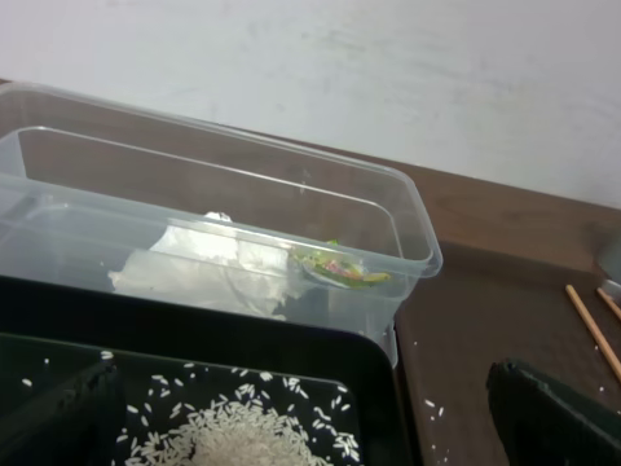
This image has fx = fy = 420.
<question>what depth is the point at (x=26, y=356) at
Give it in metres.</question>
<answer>0.245 m</answer>
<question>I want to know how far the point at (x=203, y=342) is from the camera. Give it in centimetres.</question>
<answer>26.5 cm</answer>
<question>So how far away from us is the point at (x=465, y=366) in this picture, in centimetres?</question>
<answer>32.6 cm</answer>
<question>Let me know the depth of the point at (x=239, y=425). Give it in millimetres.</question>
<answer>244 mm</answer>
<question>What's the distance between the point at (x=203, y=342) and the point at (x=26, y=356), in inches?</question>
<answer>4.1 in</answer>
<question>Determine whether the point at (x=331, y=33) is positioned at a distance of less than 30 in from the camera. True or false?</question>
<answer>true</answer>
